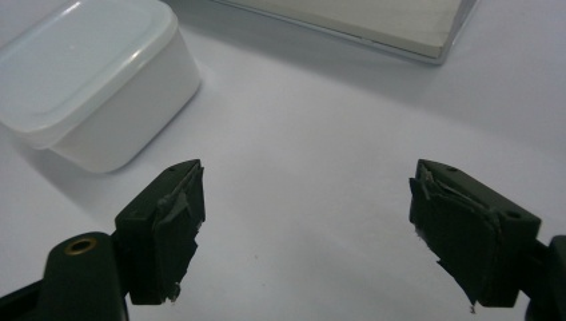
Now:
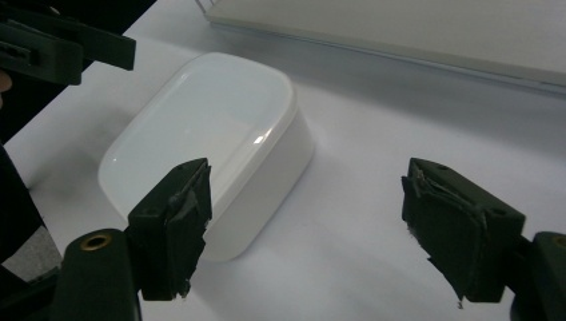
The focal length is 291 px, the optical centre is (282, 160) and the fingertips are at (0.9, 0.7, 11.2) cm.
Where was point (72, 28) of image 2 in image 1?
out of view
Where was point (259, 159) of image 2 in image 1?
[125, 77]
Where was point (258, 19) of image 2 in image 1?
out of view
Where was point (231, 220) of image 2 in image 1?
[96, 131]
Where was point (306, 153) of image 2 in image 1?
[189, 84]
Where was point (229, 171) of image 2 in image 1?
[93, 85]
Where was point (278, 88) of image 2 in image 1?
[156, 12]
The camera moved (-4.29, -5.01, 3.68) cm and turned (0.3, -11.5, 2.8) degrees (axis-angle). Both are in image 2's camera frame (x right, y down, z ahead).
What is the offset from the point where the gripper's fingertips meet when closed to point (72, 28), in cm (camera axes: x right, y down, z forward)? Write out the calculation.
Same point in image 1: out of view, so can't triangulate
Depth ~ 20.7 cm
Right of the camera ~ -15.1 cm
Down from the camera ~ -9.4 cm
Offset = (right, down, depth) - fingertips = (-15.1, -9.4, 20.7) - (0.9, 0.7, 11.2) = (-16.0, -10.1, 9.5) cm
Would closing now pinch that exact spot? no
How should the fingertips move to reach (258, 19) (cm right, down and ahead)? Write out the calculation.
Same point in image 1: out of view, so can't triangulate
Depth ~ 30.5 cm
Right of the camera = (x - centre x) * depth / focal length = (258 - 282) * 30.5 / 291 = -2.5 cm
Down from the camera = (y - centre y) * depth / focal length = (19 - 160) * 30.5 / 291 = -14.8 cm
Offset = (right, down, depth) - fingertips = (-2.5, -14.8, 30.5) - (0.9, 0.7, 11.2) = (-3.4, -15.5, 19.3) cm
Would closing now pinch that exact spot? no
